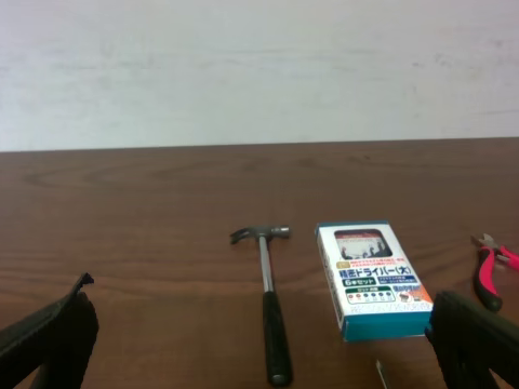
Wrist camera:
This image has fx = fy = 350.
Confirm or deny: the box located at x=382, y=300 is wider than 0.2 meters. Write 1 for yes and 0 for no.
0
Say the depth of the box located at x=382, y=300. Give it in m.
Roughly 0.28 meters.
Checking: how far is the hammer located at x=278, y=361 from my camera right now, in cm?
It's roughly 25 centimeters from the lens.
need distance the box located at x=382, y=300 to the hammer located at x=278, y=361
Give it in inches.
About 4 inches.
